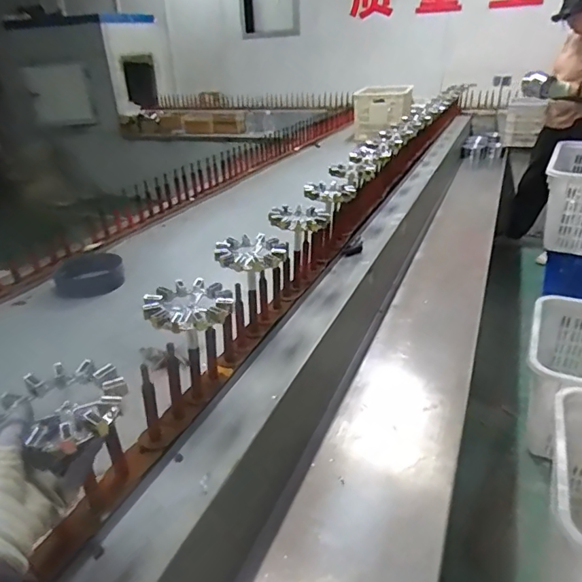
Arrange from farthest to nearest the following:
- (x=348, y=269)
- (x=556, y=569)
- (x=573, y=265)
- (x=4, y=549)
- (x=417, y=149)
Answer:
(x=573, y=265), (x=417, y=149), (x=556, y=569), (x=348, y=269), (x=4, y=549)

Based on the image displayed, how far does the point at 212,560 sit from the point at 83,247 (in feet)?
3.237

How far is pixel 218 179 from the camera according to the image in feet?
6.417

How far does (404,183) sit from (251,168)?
708mm

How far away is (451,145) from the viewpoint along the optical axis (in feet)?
8.084

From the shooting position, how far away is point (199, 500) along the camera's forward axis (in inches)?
23.97

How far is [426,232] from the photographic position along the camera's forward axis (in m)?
1.867

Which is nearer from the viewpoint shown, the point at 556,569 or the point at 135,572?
the point at 135,572

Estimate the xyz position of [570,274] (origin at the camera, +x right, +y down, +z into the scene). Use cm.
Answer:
(139.1, -8.3, 236.7)

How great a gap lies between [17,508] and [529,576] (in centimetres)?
162.1

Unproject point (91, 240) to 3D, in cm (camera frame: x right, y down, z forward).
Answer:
(-61.2, -15.5, 146.0)

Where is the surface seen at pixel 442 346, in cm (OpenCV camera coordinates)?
(38.4, 14.0, 120.3)

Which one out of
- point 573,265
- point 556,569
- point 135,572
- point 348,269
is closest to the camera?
point 135,572

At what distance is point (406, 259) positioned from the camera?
64.79 inches

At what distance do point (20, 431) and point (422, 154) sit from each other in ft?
6.795

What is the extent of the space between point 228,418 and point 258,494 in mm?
156

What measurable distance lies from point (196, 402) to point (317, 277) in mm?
503

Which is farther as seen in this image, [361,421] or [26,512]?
[361,421]

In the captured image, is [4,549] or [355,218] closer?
[4,549]

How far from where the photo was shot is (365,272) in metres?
1.182

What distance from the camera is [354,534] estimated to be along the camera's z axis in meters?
0.747

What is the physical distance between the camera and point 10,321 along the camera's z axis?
3.573ft

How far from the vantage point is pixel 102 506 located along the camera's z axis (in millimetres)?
600
